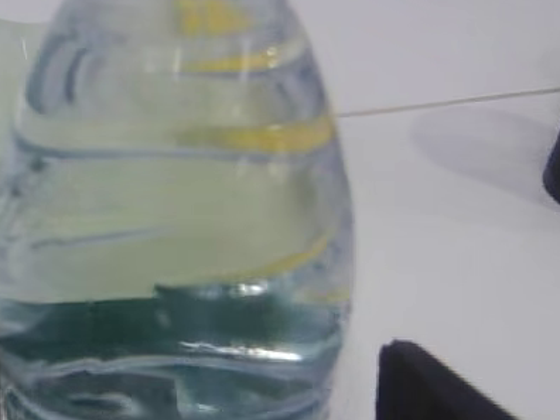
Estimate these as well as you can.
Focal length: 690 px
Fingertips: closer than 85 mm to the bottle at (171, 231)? no
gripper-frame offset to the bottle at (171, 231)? left: 6 mm, down: 43 mm and forward: 172 mm
